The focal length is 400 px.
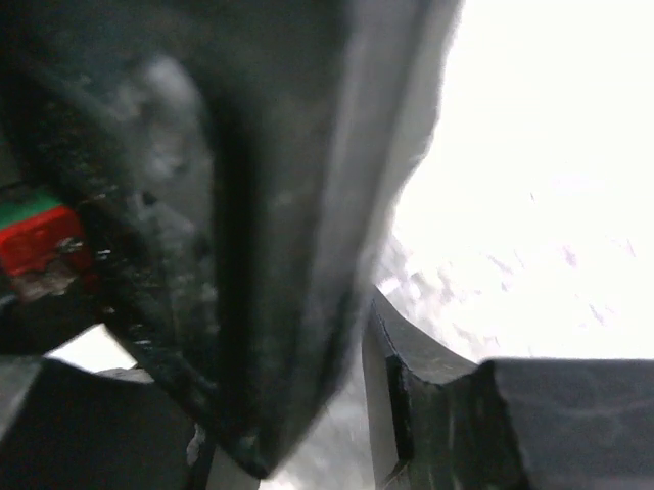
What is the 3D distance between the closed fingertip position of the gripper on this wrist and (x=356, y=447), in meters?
0.061

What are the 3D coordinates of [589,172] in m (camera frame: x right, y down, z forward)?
(0.100, -0.028, 0.156)

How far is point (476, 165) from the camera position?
160 mm

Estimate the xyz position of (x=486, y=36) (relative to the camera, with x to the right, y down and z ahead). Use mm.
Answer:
(64, -87, 167)

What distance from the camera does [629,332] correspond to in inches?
5.79

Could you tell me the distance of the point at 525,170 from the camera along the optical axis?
0.158m

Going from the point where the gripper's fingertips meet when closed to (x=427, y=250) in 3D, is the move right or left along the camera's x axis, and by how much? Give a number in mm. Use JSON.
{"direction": "right", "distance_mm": 42}

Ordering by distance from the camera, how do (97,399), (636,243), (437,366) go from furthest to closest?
(636,243) → (437,366) → (97,399)

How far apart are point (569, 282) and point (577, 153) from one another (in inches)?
2.01

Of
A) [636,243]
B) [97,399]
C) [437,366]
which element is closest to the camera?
[97,399]

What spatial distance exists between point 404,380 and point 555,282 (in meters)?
0.113

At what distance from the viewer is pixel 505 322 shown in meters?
0.152

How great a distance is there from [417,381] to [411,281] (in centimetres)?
9.7

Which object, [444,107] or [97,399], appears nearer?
[97,399]

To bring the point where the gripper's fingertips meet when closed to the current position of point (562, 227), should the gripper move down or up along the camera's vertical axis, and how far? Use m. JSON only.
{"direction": "up", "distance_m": 0.025}

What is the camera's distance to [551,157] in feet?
0.518

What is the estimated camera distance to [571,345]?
0.148 m

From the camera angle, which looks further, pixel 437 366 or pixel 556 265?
pixel 556 265

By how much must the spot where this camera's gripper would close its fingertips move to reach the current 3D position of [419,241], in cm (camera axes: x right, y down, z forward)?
(3.9, -1.9, 1.0)

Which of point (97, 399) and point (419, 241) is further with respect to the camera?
point (419, 241)

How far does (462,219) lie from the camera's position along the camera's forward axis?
15.8cm

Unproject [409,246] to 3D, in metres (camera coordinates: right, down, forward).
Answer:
(0.029, 0.001, 0.159)

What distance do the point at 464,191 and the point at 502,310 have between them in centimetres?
4.8

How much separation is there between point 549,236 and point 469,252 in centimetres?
3.1

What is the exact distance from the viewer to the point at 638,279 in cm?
14.9

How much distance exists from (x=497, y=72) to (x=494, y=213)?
0.059 m

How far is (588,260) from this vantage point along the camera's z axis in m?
0.152
